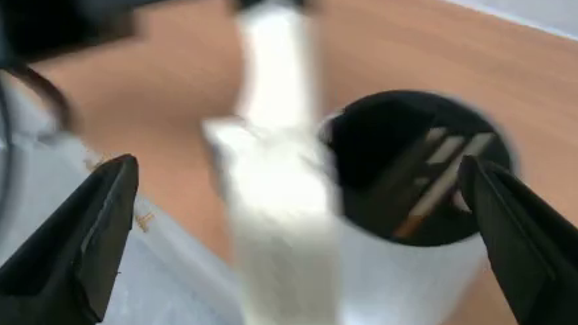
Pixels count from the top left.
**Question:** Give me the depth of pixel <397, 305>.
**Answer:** 0.333m

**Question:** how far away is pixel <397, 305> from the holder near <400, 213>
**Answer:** 0.090m

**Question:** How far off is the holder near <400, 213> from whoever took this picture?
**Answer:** 0.287m

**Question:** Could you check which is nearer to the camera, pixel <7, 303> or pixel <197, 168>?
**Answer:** pixel <7, 303>

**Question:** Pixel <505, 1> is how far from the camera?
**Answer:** 0.682m

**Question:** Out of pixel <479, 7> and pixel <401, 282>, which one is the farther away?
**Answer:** pixel <479, 7>

